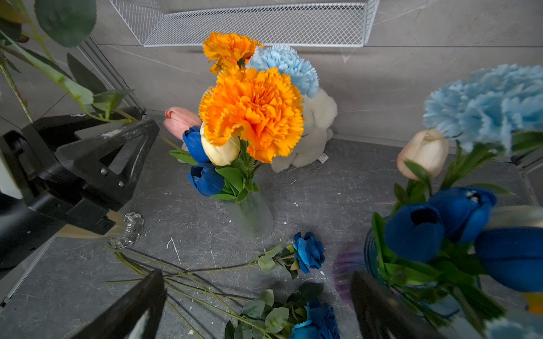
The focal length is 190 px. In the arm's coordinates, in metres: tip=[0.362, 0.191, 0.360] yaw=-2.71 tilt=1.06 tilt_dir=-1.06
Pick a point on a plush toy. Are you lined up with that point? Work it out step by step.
Plush toy: at (319, 107)
Spot straight below the gripper: (285, 299)
Offset right in the image ~ 0.087 m
Offset up in the image ~ 0.282 m
Image right, in the arm's axes = (cos(yaw), sin(yaw)) = (cos(-2.71), sin(-2.71)) = (-0.908, -0.418)
Image up, in the arm's axes = (-sin(yaw), cos(yaw)) = (0.418, -0.908)
Move = offset right * image right + offset up * image up = 0.087 * (-0.908, -0.418) + 0.282 * (0.418, -0.908) = (0.039, -0.292) m
New position = tip + move = (0.362, 0.191) + (0.039, -0.292) = (0.401, -0.101) m
Length of the move = sqrt(0.039**2 + (-0.292)**2) = 0.295 m
Lined up (within 0.02 m)? 0.295 >= 0.02, so no
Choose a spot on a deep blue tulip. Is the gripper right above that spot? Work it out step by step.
Deep blue tulip: at (464, 205)
Spot straight below the gripper: (285, 299)
Offset right in the image ~ 0.133 m
Offset up in the image ~ 0.042 m
Image right, in the arm's axes = (cos(yaw), sin(yaw)) = (cos(-2.71), sin(-2.71)) = (-0.908, -0.418)
Image up, in the arm's axes = (-sin(yaw), cos(yaw)) = (0.418, -0.908)
Move = offset right * image right + offset up * image up = 0.133 * (-0.908, -0.418) + 0.042 * (0.418, -0.908) = (-0.103, -0.094) m
New position = tip + move = (0.362, 0.191) + (-0.103, -0.094) = (0.259, 0.097) m
Length of the move = sqrt((-0.103)**2 + (-0.094)**2) = 0.139 m
Lined up (within 0.02 m)? 0.139 >= 0.02, so no
